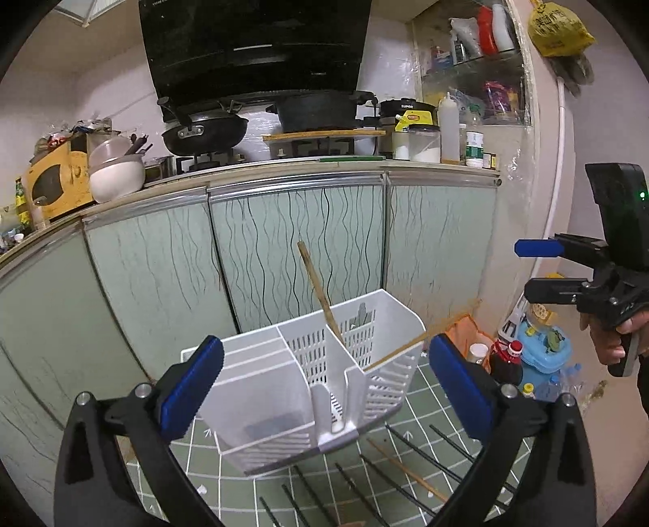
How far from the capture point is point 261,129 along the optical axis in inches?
38.25

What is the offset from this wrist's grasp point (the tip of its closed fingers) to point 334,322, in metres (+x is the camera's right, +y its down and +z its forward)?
(0.010, 0.022, 0.136)

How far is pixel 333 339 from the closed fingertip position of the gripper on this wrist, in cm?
13.9

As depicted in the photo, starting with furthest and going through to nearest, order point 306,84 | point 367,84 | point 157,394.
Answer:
1. point 367,84
2. point 306,84
3. point 157,394

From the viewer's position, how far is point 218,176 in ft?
1.734

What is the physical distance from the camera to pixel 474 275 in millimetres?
791

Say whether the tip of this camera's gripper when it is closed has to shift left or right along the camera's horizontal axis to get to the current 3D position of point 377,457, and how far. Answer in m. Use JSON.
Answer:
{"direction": "right", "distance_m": 0.070}

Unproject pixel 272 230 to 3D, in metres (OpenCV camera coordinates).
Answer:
(-0.130, -0.099, 0.607)

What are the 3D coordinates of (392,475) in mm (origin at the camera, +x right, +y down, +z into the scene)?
(85, 261, 229)

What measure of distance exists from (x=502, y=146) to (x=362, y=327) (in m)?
0.769

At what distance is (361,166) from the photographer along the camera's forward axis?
1.895 ft

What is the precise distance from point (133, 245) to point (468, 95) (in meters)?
1.312

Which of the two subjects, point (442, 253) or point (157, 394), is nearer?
point (157, 394)

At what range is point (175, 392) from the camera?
0.065 meters

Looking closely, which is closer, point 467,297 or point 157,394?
point 157,394

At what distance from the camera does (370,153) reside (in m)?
1.056

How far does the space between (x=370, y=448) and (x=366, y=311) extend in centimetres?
19.4

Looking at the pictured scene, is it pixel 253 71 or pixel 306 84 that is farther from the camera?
pixel 306 84

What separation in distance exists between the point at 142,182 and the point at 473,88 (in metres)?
1.231

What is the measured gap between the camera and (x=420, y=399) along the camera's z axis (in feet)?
1.111

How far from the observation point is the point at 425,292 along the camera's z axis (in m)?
0.765

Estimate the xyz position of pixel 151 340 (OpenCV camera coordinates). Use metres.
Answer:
(-0.588, 0.238, 0.672)

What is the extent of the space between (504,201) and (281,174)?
0.711 m

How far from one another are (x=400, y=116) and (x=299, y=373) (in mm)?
938

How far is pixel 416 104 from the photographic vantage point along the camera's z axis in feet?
2.525

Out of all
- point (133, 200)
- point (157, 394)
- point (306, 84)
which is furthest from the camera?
point (306, 84)

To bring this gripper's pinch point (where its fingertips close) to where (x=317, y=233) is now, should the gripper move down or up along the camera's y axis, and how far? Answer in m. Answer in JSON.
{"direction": "up", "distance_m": 0.129}
